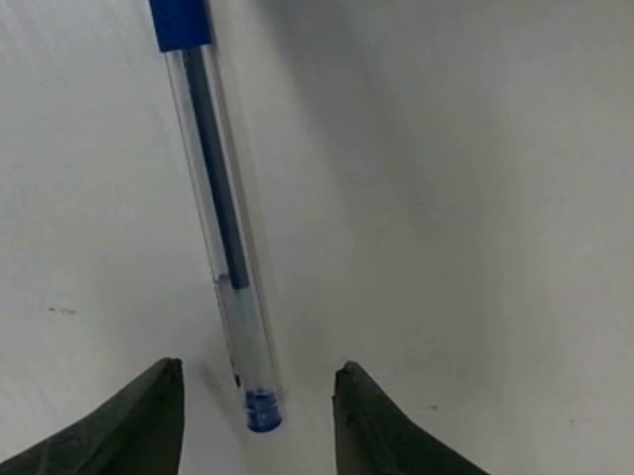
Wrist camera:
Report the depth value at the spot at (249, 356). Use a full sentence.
In this image, the depth of the spot at (249, 356) is roughly 158 mm.
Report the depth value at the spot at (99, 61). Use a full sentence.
In this image, the depth of the spot at (99, 61) is roughly 138 mm.
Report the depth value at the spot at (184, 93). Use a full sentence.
In this image, the depth of the spot at (184, 93) is roughly 141 mm.
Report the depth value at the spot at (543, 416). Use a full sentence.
In this image, the depth of the spot at (543, 416) is roughly 171 mm.
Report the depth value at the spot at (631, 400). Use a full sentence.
In this image, the depth of the spot at (631, 400) is roughly 173 mm.
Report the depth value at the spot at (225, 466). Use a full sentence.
In this image, the depth of the spot at (225, 466) is roughly 165 mm.
